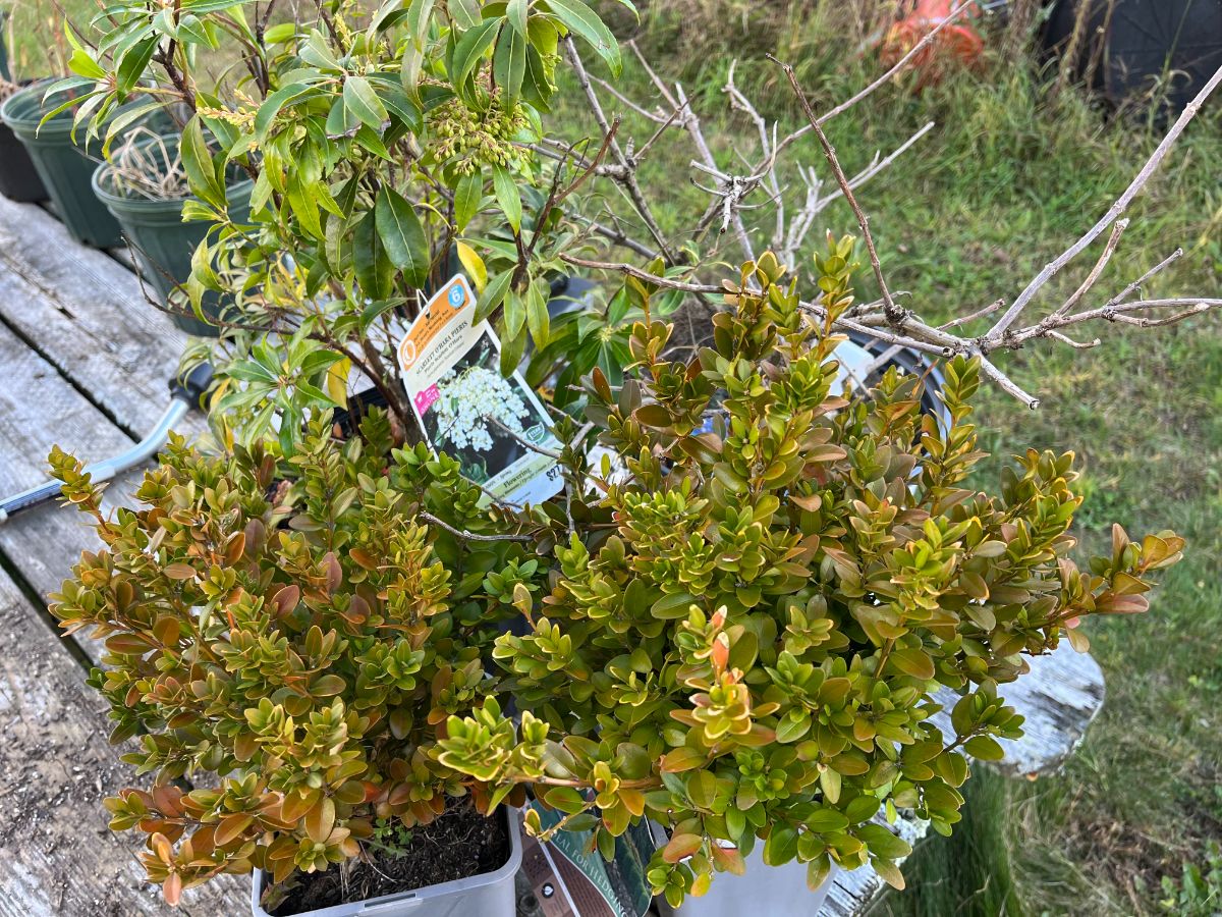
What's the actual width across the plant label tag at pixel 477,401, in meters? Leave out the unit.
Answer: 0.066
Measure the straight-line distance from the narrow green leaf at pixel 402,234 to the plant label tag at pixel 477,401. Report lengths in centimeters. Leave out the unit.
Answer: 10.6
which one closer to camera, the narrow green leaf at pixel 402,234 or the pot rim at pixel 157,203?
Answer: narrow green leaf
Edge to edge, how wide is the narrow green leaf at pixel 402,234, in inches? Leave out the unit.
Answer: 0.9
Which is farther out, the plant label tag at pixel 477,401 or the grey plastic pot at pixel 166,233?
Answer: grey plastic pot
